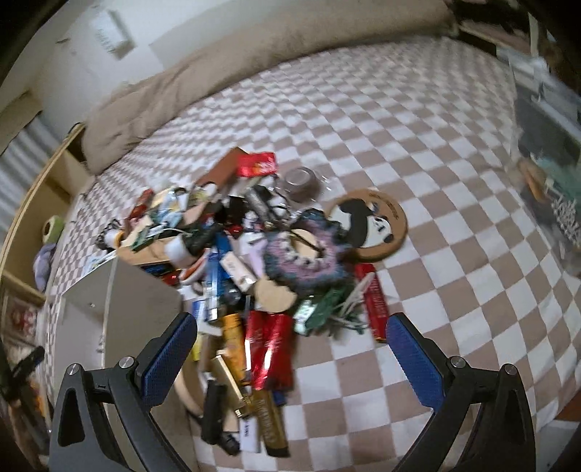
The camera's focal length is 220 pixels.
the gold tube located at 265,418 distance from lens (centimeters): 17.0
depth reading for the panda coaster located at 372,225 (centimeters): 23.2
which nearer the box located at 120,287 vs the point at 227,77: box located at 120,287
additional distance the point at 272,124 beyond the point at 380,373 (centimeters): 24.9
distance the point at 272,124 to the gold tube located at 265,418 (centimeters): 49.5
